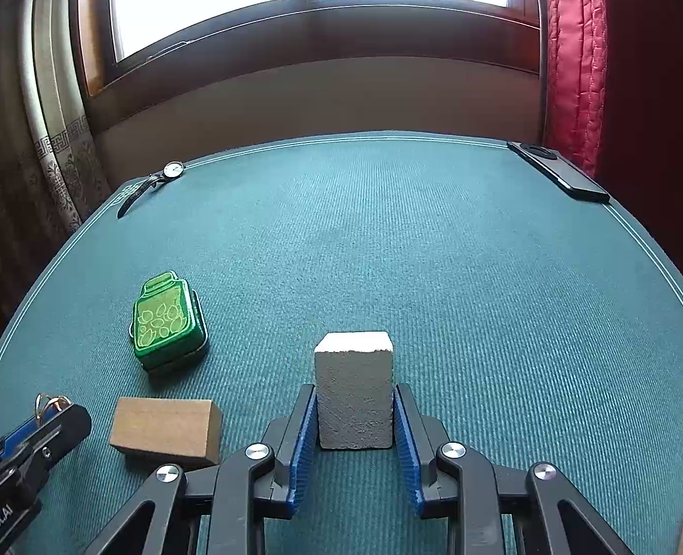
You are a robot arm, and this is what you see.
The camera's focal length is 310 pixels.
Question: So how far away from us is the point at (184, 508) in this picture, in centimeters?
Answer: Looks like 5.3 centimeters.

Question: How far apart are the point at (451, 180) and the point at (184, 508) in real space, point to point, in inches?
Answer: Best guess: 12.2 inches.

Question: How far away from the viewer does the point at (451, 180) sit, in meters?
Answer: Depth: 0.280 meters.

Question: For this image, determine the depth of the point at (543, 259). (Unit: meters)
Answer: 0.187 meters or so.

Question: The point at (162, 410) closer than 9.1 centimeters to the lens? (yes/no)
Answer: no

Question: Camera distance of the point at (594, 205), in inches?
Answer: That's 10.0 inches.

